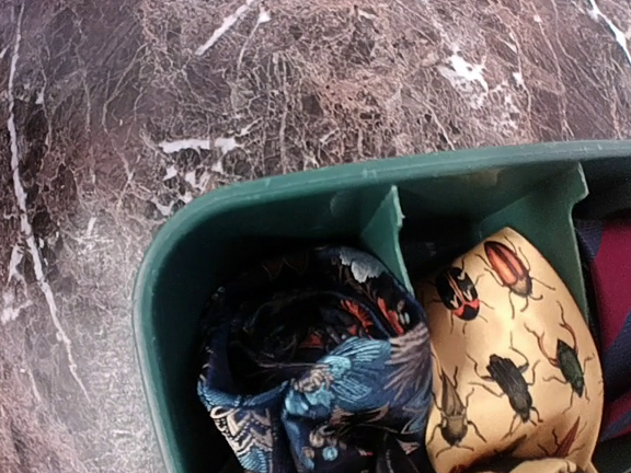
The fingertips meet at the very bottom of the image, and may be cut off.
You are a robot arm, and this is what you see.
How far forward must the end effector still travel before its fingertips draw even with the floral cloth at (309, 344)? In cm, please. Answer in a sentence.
That'd be 2.6 cm.
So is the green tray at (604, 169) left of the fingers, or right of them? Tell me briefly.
Right, judging by the image.
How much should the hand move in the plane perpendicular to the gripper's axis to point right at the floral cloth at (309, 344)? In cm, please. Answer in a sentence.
You'd go 0.3 cm to the left and 1.8 cm up.
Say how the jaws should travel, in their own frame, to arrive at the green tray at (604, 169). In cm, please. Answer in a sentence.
The fingertips will meet the green tray at (604, 169) after a gripper-frame move of 9.2 cm to the right, 7.3 cm up and 3.6 cm forward.
